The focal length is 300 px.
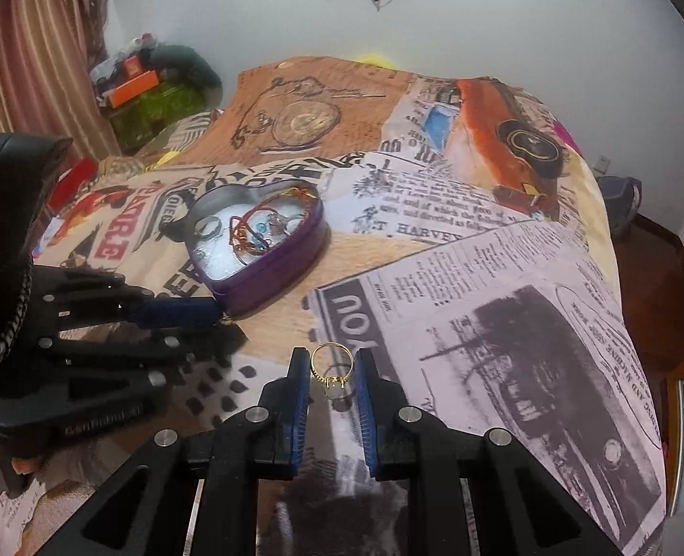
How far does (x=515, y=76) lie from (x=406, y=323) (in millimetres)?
1368

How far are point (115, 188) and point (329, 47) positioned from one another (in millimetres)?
1225

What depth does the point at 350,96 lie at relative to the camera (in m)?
0.497

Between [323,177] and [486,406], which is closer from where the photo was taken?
[486,406]

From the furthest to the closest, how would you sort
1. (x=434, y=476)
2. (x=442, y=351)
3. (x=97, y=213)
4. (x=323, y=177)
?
(x=97, y=213)
(x=323, y=177)
(x=442, y=351)
(x=434, y=476)

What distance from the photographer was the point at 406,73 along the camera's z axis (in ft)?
2.054

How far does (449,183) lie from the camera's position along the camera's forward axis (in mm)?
252

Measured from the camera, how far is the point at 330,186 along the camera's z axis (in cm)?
24.0

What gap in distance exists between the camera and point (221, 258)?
0.172 metres

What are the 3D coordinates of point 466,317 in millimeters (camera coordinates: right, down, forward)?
(71, 22, 157)

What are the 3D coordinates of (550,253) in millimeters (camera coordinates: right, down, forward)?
(161, -20, 187)

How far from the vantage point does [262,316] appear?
0.561 feet

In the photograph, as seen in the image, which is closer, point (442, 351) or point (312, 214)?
point (442, 351)

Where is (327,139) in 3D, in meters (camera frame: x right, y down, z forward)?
(-0.021, -0.225, 0.446)

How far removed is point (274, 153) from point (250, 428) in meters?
0.471

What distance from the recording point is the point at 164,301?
14.5 centimetres

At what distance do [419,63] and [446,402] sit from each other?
1386 millimetres

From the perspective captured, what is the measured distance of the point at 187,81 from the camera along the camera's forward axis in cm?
122.4

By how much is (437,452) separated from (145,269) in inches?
8.98

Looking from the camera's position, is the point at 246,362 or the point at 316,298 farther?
the point at 316,298

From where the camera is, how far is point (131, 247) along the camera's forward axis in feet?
0.802

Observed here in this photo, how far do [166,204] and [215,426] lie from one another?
0.825ft

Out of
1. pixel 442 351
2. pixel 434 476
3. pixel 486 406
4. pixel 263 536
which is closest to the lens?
pixel 434 476
